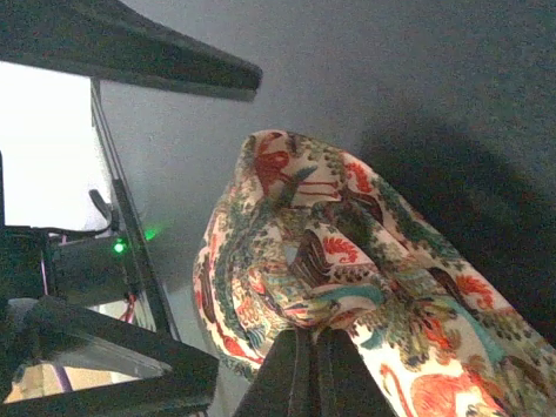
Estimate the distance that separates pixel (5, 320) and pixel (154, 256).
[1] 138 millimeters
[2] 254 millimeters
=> 2
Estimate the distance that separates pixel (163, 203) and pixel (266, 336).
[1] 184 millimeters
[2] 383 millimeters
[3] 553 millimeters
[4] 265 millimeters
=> 4
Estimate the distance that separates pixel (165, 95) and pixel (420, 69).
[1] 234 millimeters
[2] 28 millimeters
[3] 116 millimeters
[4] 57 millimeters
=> 1
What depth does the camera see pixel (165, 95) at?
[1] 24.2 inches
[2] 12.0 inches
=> 2
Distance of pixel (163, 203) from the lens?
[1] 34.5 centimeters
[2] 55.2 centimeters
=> 1
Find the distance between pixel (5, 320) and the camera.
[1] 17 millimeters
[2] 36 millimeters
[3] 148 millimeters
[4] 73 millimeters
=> 3
